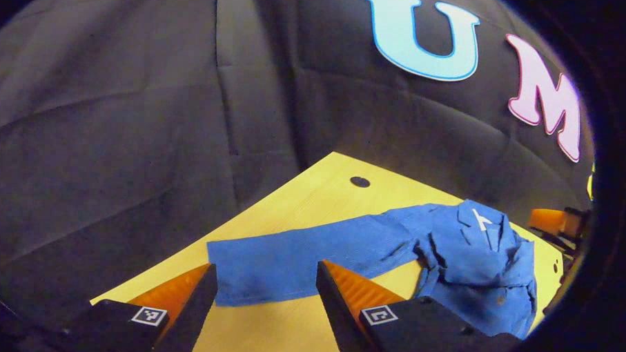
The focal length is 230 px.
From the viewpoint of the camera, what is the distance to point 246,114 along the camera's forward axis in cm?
65.8

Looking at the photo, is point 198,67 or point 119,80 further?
point 198,67

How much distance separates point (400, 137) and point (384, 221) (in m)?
0.29

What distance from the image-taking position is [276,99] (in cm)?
68.8

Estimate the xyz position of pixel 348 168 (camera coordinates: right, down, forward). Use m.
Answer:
(0.103, -0.026, 0.635)

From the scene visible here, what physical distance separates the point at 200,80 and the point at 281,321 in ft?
2.23

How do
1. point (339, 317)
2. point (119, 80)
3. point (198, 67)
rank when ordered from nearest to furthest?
point (339, 317)
point (119, 80)
point (198, 67)

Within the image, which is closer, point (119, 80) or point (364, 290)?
point (364, 290)

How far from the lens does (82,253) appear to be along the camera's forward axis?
33.1 cm

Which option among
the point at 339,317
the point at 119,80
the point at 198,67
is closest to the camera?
the point at 339,317

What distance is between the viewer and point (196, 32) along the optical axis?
453 mm

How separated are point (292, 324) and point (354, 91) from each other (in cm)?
60.9

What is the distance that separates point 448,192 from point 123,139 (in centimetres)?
92.6

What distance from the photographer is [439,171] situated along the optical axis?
1.848 feet

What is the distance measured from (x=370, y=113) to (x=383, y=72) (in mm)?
140

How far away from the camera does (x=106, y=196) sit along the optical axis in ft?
1.29

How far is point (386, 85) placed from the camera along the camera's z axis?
1.687ft

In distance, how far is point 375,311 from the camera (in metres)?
0.08

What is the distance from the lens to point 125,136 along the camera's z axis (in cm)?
41.2

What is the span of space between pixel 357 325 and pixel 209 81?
698 millimetres

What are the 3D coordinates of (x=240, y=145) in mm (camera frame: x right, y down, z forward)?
(-235, -118, 692)

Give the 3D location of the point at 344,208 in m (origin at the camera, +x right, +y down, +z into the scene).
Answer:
(0.069, 0.076, 0.464)
